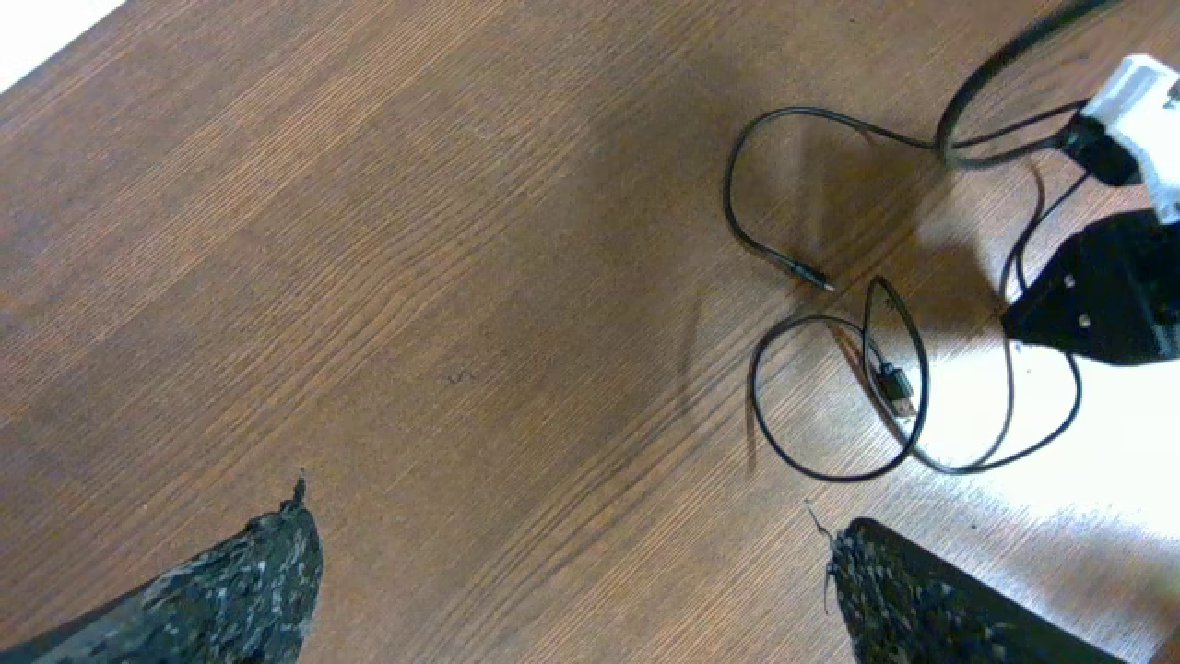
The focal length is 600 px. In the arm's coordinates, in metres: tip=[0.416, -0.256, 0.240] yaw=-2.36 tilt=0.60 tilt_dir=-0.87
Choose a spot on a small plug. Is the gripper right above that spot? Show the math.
Small plug: at (891, 377)
Going straight down, the gripper lands at: (565, 452)
Offset right in the image ≈ 0.191 m
Offset up in the image ≈ 0.044 m
Image right, in the arm's axes = (cos(yaw), sin(yaw)) = (cos(-2.36), sin(-2.36)) = (-0.710, -0.704)
Image up, in the arm's axes = (-sin(yaw), cos(yaw)) = (0.704, -0.710)
Move = offset right × image right + offset up × image up = 0.191 × (-0.710, -0.704) + 0.044 × (0.704, -0.710) = (-0.105, -0.166) m
Goal = tip + move = (0.416, -0.256) + (-0.105, -0.166) = (0.311, -0.422) m
Distance to move = √((-0.105)² + (-0.166)²) = 0.196 m
Lined up (within 0.02 m)? 0.196 ≥ 0.02, so no
